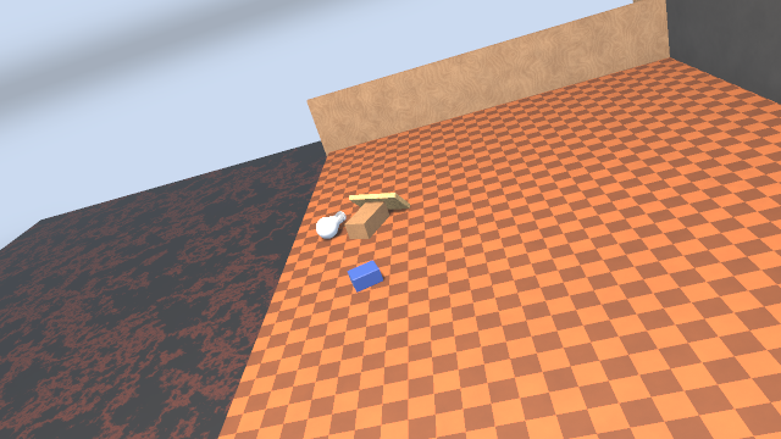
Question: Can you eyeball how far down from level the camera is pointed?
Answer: Approximately 25°

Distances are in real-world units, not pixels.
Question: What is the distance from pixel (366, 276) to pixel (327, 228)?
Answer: Approximately 26 centimetres

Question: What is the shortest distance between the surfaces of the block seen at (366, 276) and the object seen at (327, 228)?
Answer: Approximately 22 centimetres

